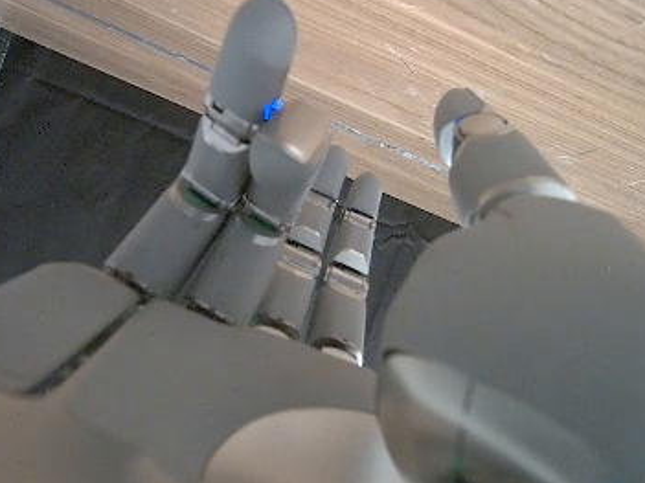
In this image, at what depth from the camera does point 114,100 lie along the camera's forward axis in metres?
0.690

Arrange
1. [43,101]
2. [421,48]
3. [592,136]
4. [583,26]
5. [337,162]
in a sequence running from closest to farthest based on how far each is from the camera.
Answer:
[337,162]
[583,26]
[421,48]
[592,136]
[43,101]

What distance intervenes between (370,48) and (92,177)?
0.581 m

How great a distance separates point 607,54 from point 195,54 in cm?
37.8

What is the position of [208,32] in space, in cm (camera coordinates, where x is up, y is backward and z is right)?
(18.1, -37.4, -10.7)

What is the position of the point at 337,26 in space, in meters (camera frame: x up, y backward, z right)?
(0.140, -0.286, 0.010)

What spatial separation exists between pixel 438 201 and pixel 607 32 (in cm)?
47.2

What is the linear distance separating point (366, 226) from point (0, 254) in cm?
77.2

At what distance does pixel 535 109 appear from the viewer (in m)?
0.296

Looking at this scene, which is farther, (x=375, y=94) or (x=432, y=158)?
(x=432, y=158)

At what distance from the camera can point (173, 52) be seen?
0.462 m

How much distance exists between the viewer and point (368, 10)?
0.836 feet

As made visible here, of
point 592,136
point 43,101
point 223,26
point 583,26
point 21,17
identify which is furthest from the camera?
point 43,101

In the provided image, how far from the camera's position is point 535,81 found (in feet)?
0.864

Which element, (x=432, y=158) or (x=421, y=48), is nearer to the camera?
(x=421, y=48)

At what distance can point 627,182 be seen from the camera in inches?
13.96

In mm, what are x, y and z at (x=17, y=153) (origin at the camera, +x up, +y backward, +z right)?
(141, -683, -526)

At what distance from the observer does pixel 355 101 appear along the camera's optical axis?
40.4 cm

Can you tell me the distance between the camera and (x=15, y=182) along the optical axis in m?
0.683

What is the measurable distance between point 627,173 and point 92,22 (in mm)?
561

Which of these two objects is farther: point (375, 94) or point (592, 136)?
point (375, 94)

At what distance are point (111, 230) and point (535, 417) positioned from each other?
748 millimetres

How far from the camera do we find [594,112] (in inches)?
10.77
